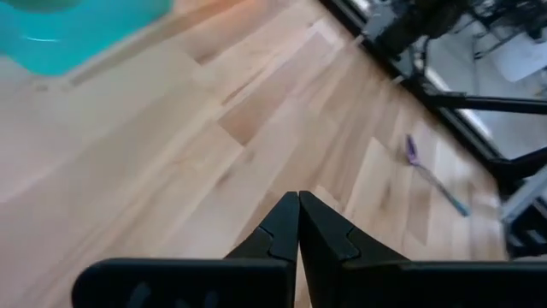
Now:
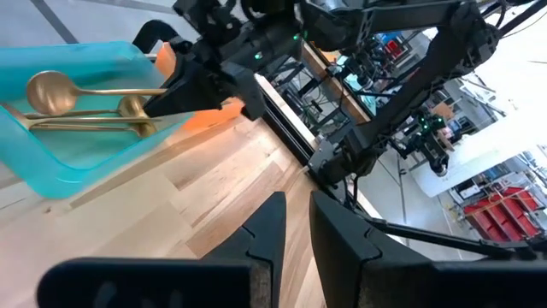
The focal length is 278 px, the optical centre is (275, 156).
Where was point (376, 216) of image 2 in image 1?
[451, 90]
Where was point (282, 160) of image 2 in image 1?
[329, 31]
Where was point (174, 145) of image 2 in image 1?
[189, 12]
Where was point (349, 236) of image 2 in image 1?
on the gripper
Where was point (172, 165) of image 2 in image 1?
[188, 37]
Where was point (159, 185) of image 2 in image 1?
[176, 59]
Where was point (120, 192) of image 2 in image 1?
[128, 68]
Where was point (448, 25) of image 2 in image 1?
moved
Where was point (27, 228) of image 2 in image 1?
[23, 107]
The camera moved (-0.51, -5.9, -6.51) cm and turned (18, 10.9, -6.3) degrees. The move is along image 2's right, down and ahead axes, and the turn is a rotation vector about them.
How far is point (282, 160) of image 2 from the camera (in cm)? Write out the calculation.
Match in image 1: (329, 31)
Lens distortion: small
With the camera's turn undone = (329, 31) rotated by (-18, -10.9, 6.3) degrees = (280, 130)
Parallax in y = 130 - 160 = -30 px
Pixels from centre = 130 - 156 = -26 px
Depth = (focal length × move down - pixels from centre × move ahead) / parallax = (278 × (-5.9) - (-26) × (-6.51)) / (-30) = (-1640.2 - 169.26) / (-30) = -1809.46 / (-30) = 60.3 cm
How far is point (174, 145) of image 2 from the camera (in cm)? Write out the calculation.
Match in image 1: (189, 12)
Lens distortion: small
With the camera's turn undone = (189, 12) rotated by (-18, -10.9, 6.3) degrees = (152, 93)
Parallax in y = 93 - 145 = -52 px
Pixels from centre = 93 - 156 = -63 px
Depth = (focal length × move down - pixels from centre × move ahead) / parallax = (278 × (-5.9) - (-63) × (-6.51)) / (-52) = (-1640.2 - 410.13) / (-52) = -2050.33 / (-52) = 39.4 cm
